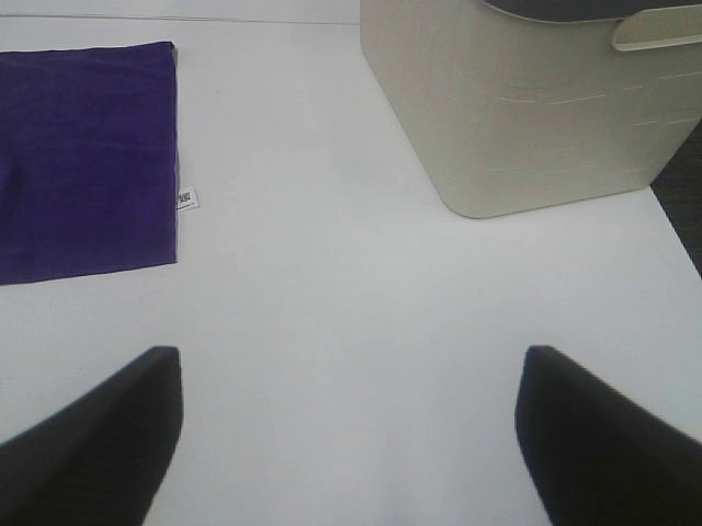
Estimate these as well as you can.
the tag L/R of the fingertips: Left
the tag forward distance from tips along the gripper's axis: 35 centimeters
